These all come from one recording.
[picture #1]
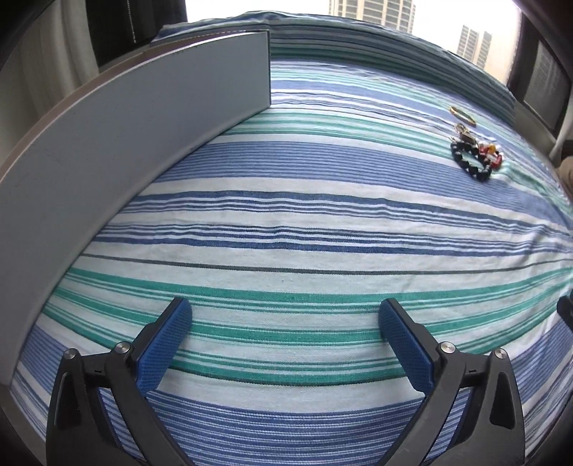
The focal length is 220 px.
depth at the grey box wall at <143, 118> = 121 mm
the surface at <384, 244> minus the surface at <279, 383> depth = 42 mm
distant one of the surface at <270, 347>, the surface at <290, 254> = the surface at <290, 254>
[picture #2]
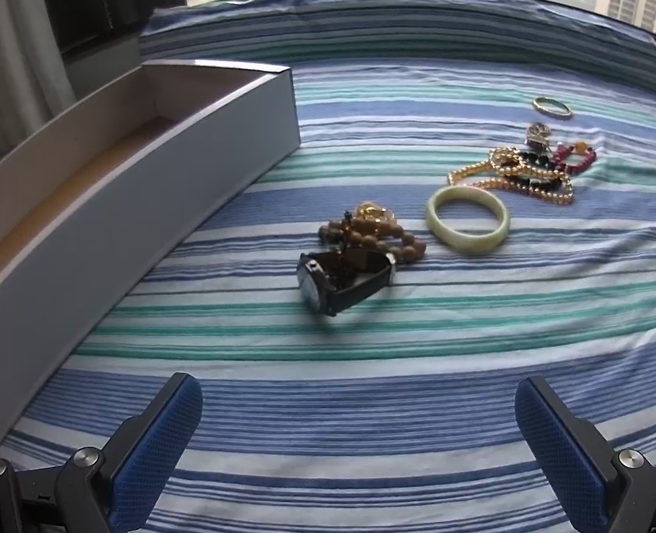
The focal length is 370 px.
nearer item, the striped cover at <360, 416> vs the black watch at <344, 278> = the striped cover
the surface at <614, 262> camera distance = 267 mm
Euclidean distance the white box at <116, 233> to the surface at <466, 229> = 295 mm
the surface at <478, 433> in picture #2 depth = 198 mm
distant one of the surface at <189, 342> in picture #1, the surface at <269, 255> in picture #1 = the surface at <269, 255> in picture #1
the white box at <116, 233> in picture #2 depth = 267 mm
